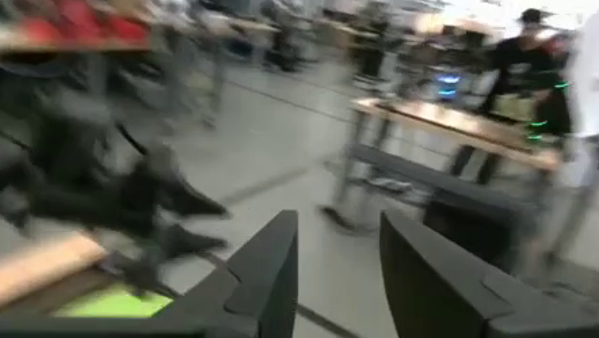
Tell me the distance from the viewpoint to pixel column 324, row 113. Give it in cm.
468.5 cm

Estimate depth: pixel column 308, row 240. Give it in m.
2.596 m

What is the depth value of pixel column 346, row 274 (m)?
2.418 m

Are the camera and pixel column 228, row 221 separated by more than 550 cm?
no

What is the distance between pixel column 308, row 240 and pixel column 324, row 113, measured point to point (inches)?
91.8 in

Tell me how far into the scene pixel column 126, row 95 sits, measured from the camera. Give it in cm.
404.9 cm

